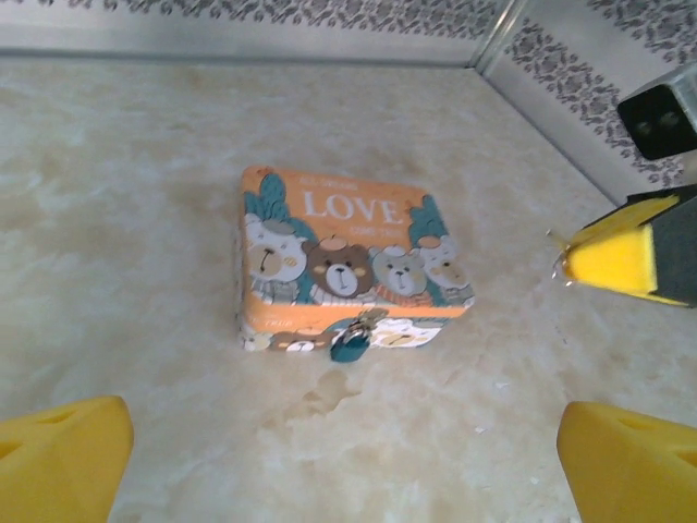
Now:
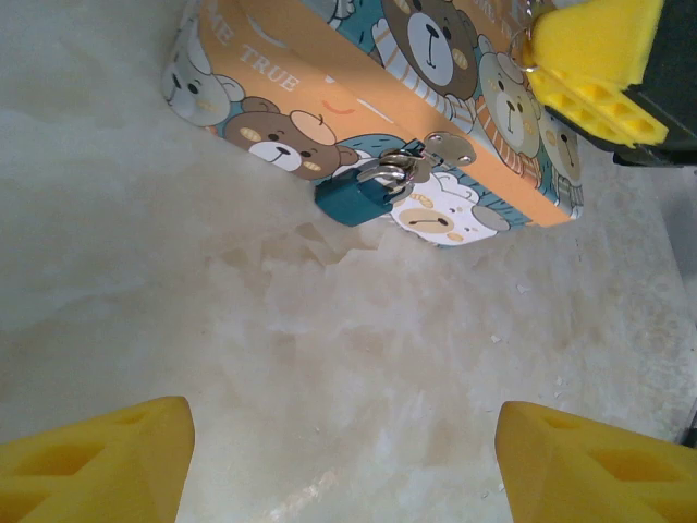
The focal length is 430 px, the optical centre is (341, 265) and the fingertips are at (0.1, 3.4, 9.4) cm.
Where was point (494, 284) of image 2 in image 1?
[469, 389]
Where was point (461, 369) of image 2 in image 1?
[450, 459]
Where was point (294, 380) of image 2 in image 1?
[317, 487]
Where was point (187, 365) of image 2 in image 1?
[254, 488]
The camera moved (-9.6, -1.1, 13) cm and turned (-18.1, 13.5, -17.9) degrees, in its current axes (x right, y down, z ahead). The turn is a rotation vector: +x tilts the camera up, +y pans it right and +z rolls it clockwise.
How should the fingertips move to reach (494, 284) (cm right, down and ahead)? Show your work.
Same point in image 1: (469, 389)
Lens distortion: small
Corrected for the turn = (469, 389) rotated by (18.1, -13.5, 17.9) degrees = (341, 265)
Shift in x = 341 − 494 = -153 px
Pixels from centre = 341 − 341 = 0 px
Depth = (focal length × move right − pixels from centre × move ahead) / shift = (430 × (-9.6) − 0 × 13) / (-153) = (-4128 − 0) / (-153) = -4128 / (-153) = 27.0 cm
Right of the camera = (x − centre x) × depth / focal length = (494 − 341) × 27.0 / 430 = 9.6 cm
Down from the camera = (y − centre y) × depth / focal length = (284 − 265) × 27.0 / 430 = 1.2 cm
Offset = (right, down, depth) − fingertips = (9.6, 1.2, 27.0) − (0.1, 3.4, 9.4) = (9.5, -2.2, 17.6) cm
Between the fingers? no
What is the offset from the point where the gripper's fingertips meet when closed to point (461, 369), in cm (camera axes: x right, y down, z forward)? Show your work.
Same point in image 1: (450, 459)
Lens distortion: small
Corrected for the turn = (450, 459) rotated by (18.1, -13.5, 17.9) degrees = (305, 317)
Shift in x = 305 − 461 = -156 px
Pixels from centre = 305 − 341 = -36 px
Depth = (focal length × move right − pixels from centre × move ahead) / shift = (430 × (-9.6) − (-36) × 13) / (-156) = (-4128 − (-468)) / (-156) = -3660 / (-156) = 23.5 cm
Right of the camera = (x − centre x) × depth / focal length = (461 − 341) × 23.5 / 430 = 6.6 cm
Down from the camera = (y − centre y) × depth / focal length = (369 − 265) × 23.5 / 430 = 5.7 cm
Offset = (right, down, depth) − fingertips = (6.6, 5.7, 23.5) − (0.1, 3.4, 9.4) = (6.5, 2.3, 14.1) cm
Between the fingers? no
